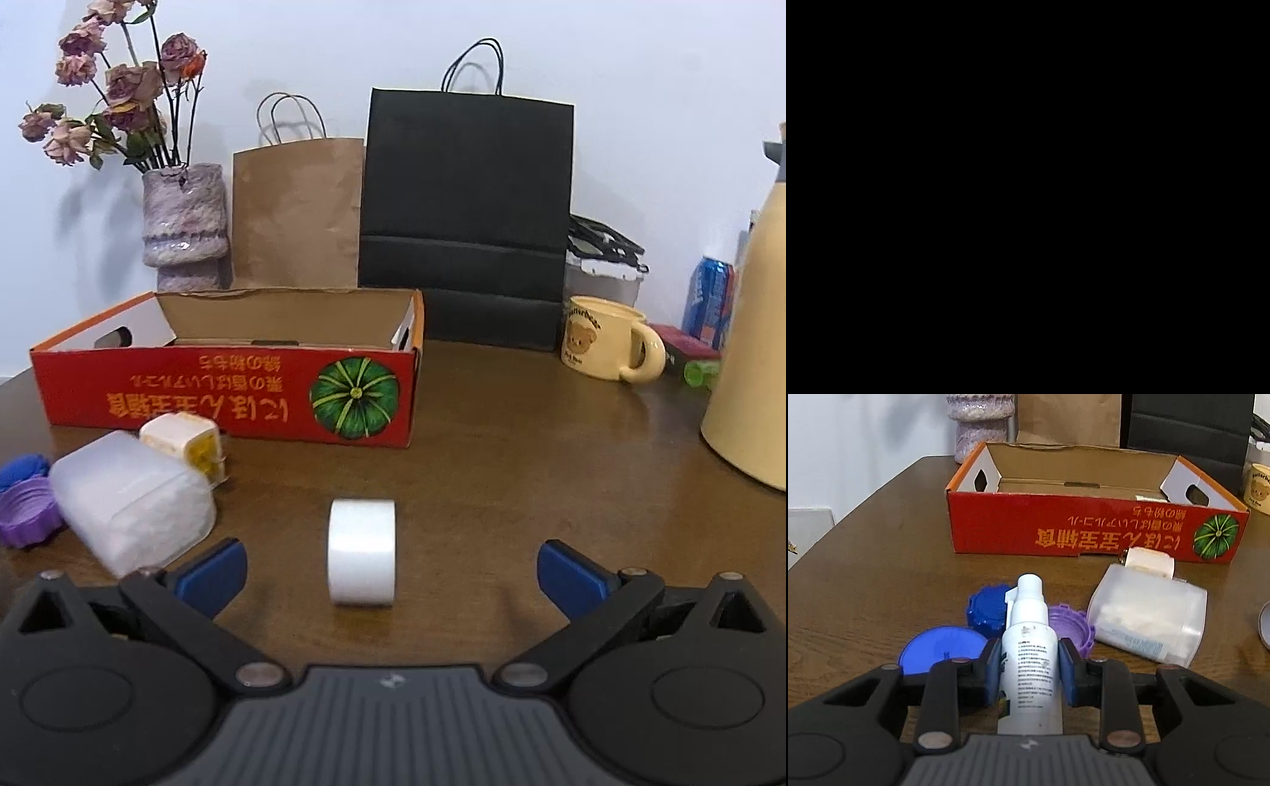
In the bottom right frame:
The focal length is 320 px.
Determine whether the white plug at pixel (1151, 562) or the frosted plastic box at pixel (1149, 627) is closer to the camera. the frosted plastic box
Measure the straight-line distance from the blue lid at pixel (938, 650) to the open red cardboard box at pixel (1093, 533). about 0.189 m
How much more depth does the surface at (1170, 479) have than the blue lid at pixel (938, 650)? about 0.267 m
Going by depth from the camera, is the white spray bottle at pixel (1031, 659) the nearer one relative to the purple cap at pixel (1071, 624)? yes
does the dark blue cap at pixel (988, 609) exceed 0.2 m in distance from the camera yes
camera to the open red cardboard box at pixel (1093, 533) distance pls about 0.312 m
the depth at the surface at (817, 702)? about 0.067 m
